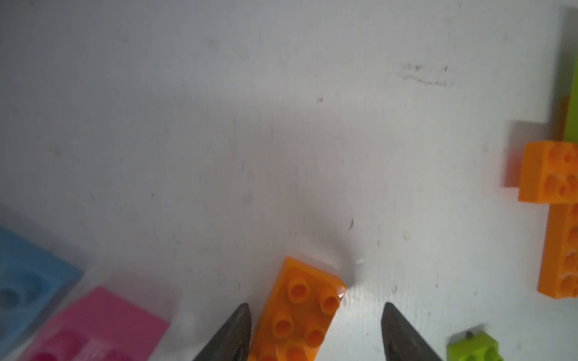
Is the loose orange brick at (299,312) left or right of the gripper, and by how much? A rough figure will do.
left 2 mm
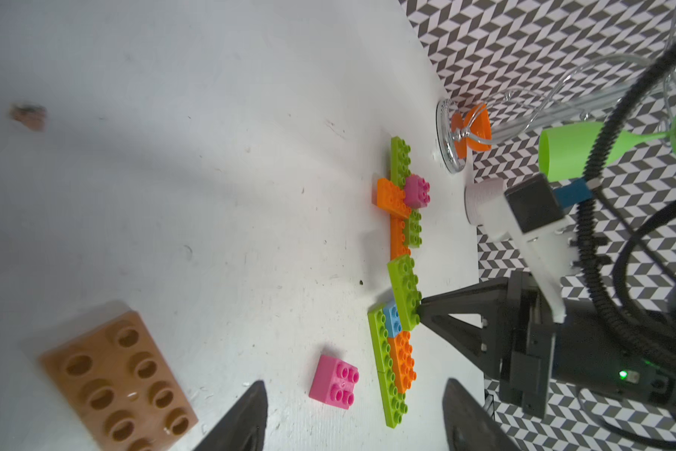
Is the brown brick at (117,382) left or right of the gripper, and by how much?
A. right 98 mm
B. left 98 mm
B
